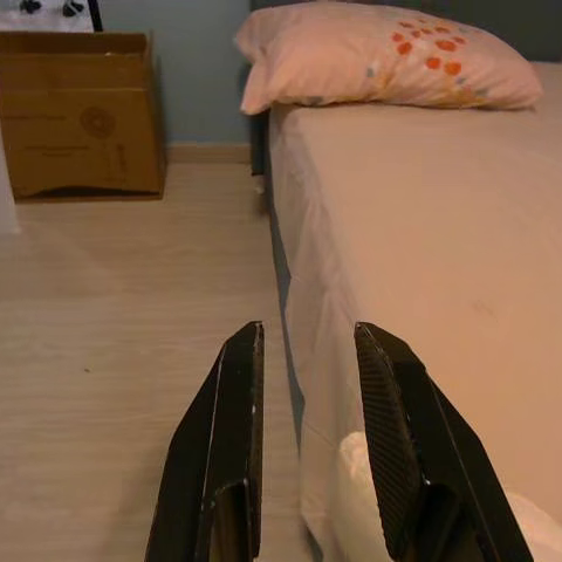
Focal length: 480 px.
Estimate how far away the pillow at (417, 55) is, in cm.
99.9
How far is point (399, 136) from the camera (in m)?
0.843
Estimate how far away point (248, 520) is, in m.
0.070
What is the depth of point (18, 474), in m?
0.824
